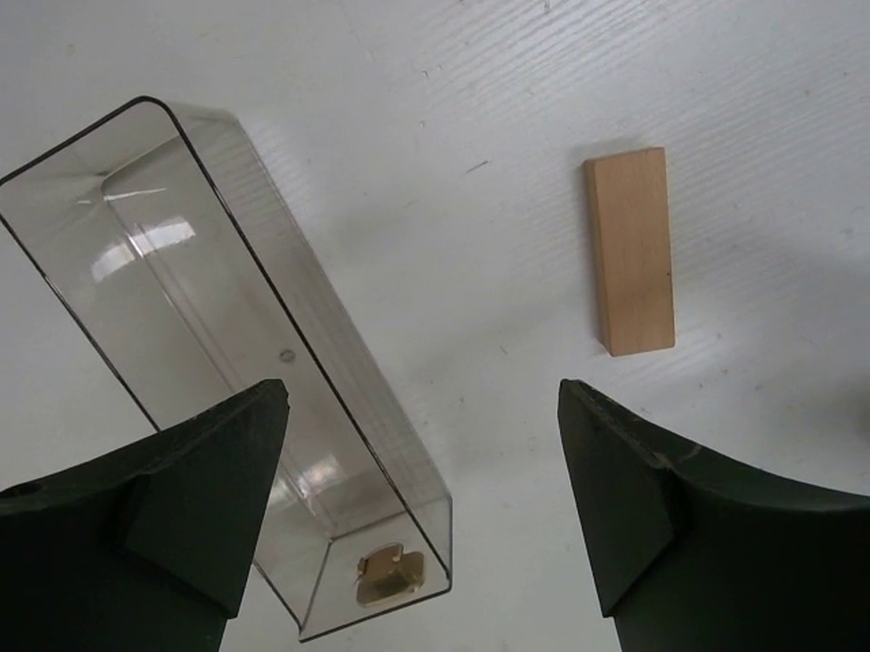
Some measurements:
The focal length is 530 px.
[request] Is the light-tan wooden block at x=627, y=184 positioned to the left or right of the gripper in this frame?
[reply] right
